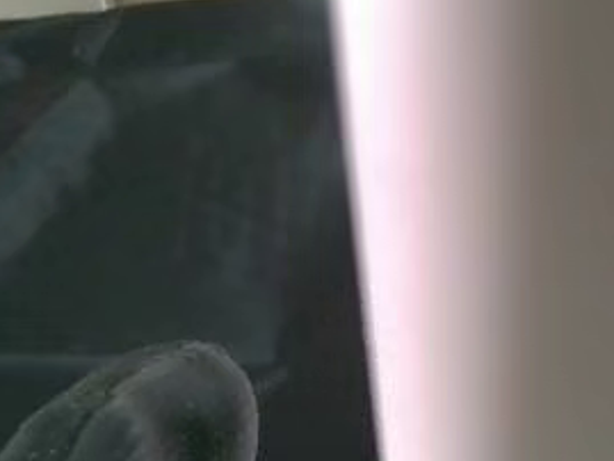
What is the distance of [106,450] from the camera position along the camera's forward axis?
7.0 centimetres

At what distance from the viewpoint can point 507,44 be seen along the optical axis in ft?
0.232

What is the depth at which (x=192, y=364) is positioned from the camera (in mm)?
74

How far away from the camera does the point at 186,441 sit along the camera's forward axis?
0.243ft
